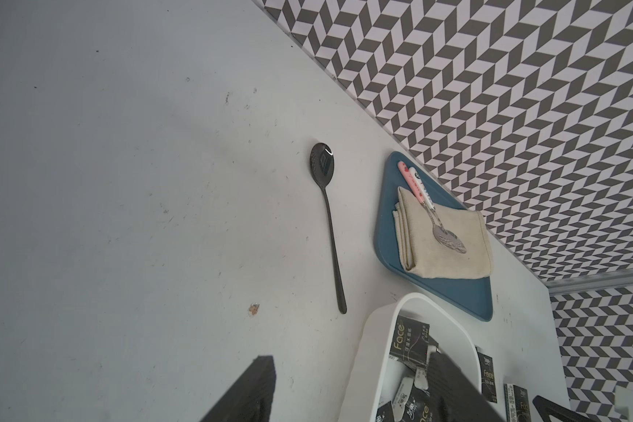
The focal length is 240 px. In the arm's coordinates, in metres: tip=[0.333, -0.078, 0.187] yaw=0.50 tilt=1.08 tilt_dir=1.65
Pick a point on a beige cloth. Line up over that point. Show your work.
Beige cloth: pixel (427, 258)
Spot straight below the gripper: (221, 352)
Offset right in the image ~ 0.282 m
Offset up in the image ~ 0.124 m
Image right, in the arm's axes = (cos(yaw), sin(yaw)) = (cos(0.50), sin(0.50)) = (0.878, 0.479)
Image up, in the arm's axes = (-sin(yaw), cos(yaw)) = (-0.479, 0.878)
Move = offset right * image right + offset up * image up = 0.282 * (0.878, 0.479) + 0.124 * (-0.479, 0.878) = (0.188, 0.244) m
Target = tip + move = (0.333, -0.078) + (0.188, 0.244) = (0.521, 0.166) m
Distance to move = sqrt(0.188**2 + 0.244**2) = 0.308 m
Lined up before moving (within 0.02 m)? 0.308 >= 0.02, so no
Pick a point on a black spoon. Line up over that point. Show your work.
Black spoon: pixel (320, 157)
Spot straight below the gripper: (221, 352)
Offset right in the image ~ 0.082 m
Offset up in the image ~ 0.227 m
Image right, in the arm's axes = (cos(yaw), sin(yaw)) = (cos(0.50), sin(0.50)) = (0.878, 0.479)
Image up, in the arm's axes = (-sin(yaw), cos(yaw)) = (-0.479, 0.878)
Move = offset right * image right + offset up * image up = 0.082 * (0.878, 0.479) + 0.227 * (-0.479, 0.878) = (-0.037, 0.239) m
Target = tip + move = (0.333, -0.078) + (-0.037, 0.239) = (0.296, 0.161) m
Distance to move = sqrt((-0.037)**2 + 0.239**2) = 0.242 m
Lined up before moving (within 0.02 m)? 0.242 >= 0.02, so no
